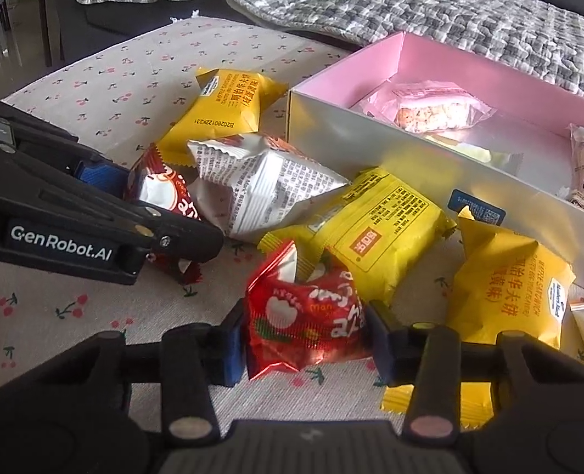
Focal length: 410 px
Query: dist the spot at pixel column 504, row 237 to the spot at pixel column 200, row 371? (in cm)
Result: ~14.8 cm.
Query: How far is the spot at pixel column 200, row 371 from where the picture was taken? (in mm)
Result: ~76 mm.
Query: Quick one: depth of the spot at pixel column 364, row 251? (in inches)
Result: ~6.9 in.
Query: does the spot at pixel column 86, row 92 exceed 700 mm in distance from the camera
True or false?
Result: False.
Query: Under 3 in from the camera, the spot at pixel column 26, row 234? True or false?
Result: False.
